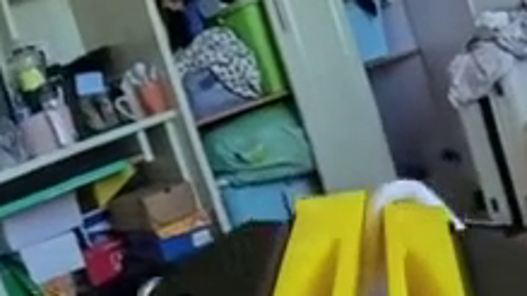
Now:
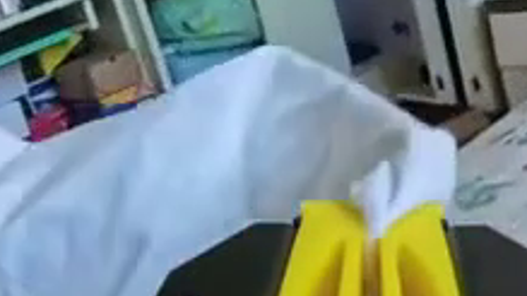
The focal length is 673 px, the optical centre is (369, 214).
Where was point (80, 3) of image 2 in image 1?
[134, 135]
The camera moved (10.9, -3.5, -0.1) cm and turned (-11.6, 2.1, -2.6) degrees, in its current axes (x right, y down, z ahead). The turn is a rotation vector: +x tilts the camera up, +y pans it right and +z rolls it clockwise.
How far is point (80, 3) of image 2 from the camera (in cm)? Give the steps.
Match in image 1: (134, 135)
Lens distortion: too large to triangulate
Estimated depth ≈ 186.7 cm
